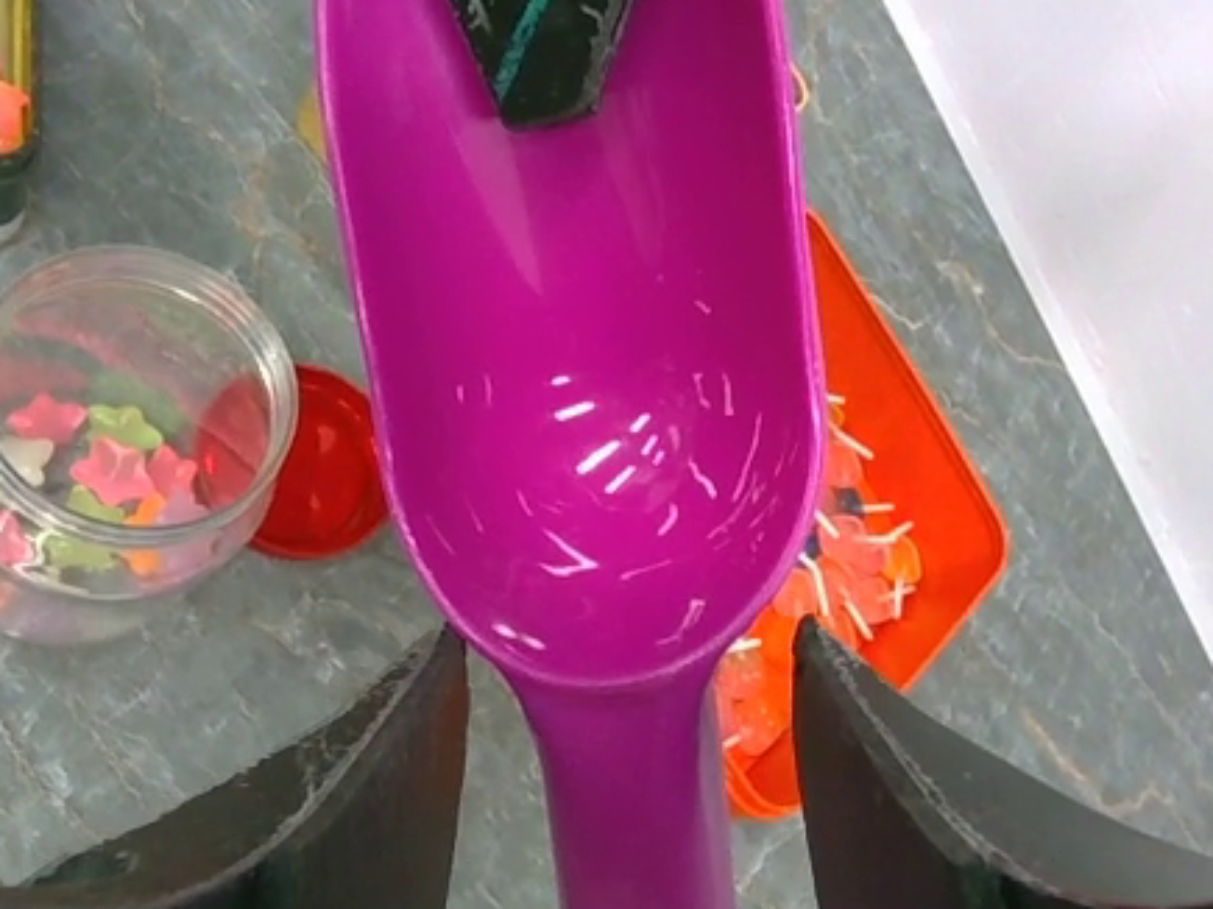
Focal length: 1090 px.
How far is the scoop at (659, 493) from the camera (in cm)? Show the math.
Actual size: about 5.5 cm
Endpoints: (396, 522), (817, 476)
Size in the image = sqrt((817 - 396)^2 + (522 - 476)^2) = 424 px
Depth = focal length * actual size / size in the image = 1090 * 5.5 / 424 = 14.1 cm
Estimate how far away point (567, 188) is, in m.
0.152
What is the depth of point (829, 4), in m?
0.582
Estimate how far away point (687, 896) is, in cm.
14.2
